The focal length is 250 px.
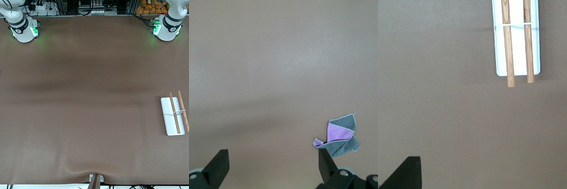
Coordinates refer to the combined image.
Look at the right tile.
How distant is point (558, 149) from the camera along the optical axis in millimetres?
638

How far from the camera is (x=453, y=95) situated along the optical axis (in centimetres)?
65.5

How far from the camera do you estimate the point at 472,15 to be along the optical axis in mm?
596

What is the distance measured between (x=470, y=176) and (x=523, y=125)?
0.205m

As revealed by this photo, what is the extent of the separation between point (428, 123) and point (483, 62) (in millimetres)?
217

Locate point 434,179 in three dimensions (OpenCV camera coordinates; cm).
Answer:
(-10.0, 23.0, 72.5)

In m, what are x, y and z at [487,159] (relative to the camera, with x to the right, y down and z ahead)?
(0.041, 0.172, 0.683)

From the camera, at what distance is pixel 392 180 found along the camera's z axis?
13.4 centimetres

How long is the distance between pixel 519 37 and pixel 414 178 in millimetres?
456

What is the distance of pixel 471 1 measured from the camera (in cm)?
58.8

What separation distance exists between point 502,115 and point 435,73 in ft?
0.648

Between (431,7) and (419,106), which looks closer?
(431,7)

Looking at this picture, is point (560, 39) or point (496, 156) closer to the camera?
point (560, 39)

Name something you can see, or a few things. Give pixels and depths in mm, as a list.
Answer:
- rack (516, 23): 564 mm

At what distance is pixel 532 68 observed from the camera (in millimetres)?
513

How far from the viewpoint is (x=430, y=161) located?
71.3 centimetres

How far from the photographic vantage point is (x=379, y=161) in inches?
29.17

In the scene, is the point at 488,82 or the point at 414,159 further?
the point at 488,82
